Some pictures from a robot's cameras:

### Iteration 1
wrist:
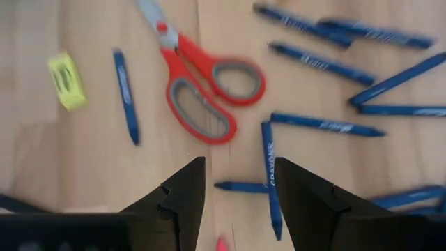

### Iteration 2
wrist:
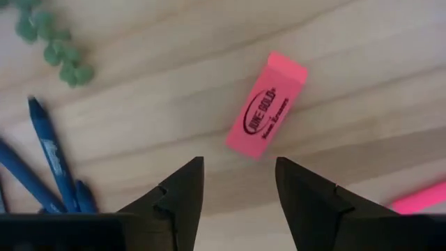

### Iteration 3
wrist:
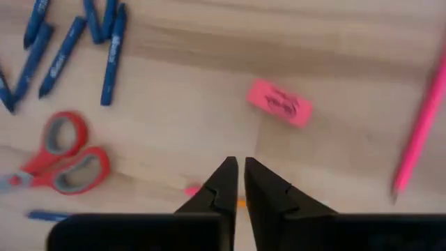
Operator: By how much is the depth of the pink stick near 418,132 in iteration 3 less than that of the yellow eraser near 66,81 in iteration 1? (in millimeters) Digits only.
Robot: 39
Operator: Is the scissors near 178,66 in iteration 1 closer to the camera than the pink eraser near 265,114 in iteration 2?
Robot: No
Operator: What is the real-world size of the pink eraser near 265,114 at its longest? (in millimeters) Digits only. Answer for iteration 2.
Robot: 51
